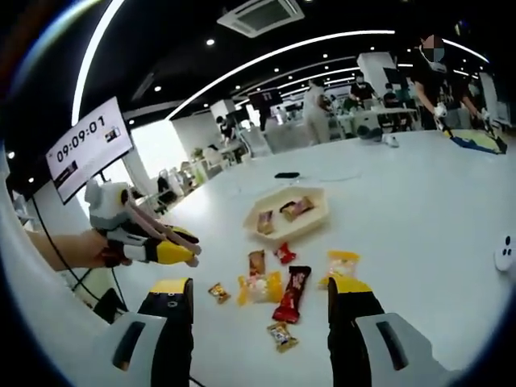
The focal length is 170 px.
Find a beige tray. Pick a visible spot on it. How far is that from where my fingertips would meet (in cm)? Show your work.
Where the fingertips would meet: at (275, 269), depth ≈ 12.8 cm
Beige tray: at (291, 233), depth ≈ 31.4 cm
Ahead = object depth - fingertip depth = 31.4 - 12.8 = 18.6 cm
Right of the fingertips ≈ 4.6 cm
Down from the fingertips ≈ 0.8 cm
Straight-line distance = √(ahead² + right² + down²) = √(18.6² + 4.6² + 0.8²) = 19.2 cm
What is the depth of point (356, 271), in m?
0.21
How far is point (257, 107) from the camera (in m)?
2.64
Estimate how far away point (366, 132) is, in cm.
71.8
